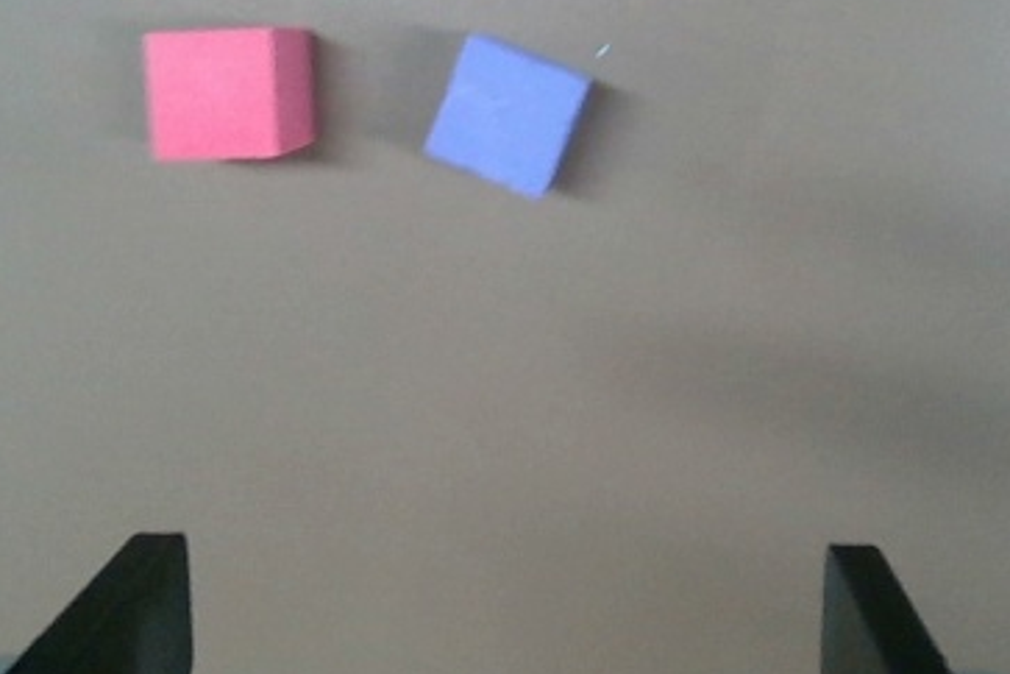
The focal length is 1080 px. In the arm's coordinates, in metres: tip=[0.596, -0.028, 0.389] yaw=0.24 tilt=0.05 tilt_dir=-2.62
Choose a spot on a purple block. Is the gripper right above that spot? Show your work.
Purple block: at (502, 129)
Spot straight below the gripper: (593, 233)
Error right in the image ~ -0.039 m
Error up in the image ~ 0.057 m
Image right, in the arm's axes = (cos(yaw), sin(yaw)) = (cos(0.24), sin(0.24)) = (0.971, 0.238)
Image up, in the arm's axes = (-sin(yaw), cos(yaw)) = (-0.238, 0.971)
Move = error right * image right + error up * image up = -0.039 * (0.971, 0.238) + 0.057 * (-0.238, 0.971) = (-0.051, 0.046) m
New position = tip + move = (0.596, -0.028) + (-0.051, 0.046) = (0.545, 0.018) m
Distance to move = sqrt((-0.051)**2 + 0.046**2) = 0.069 m
Lined up (within 0.02 m)? 0.069 >= 0.02, so no
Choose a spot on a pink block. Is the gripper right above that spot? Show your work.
Pink block: at (229, 93)
Spot straight below the gripper: (593, 233)
Error right in the image ~ -0.165 m
Error up in the image ~ 0.075 m
Image right, in the arm's axes = (cos(yaw), sin(yaw)) = (cos(0.24), sin(0.24)) = (0.971, 0.238)
Image up, in the arm's axes = (-sin(yaw), cos(yaw)) = (-0.238, 0.971)
Move = error right * image right + error up * image up = -0.165 * (0.971, 0.238) + 0.075 * (-0.238, 0.971) = (-0.178, 0.034) m
New position = tip + move = (0.596, -0.028) + (-0.178, 0.034) = (0.418, 0.006) m
Distance to move = sqrt((-0.178)**2 + 0.034**2) = 0.181 m
Lined up (within 0.02 m)? 0.181 >= 0.02, so no
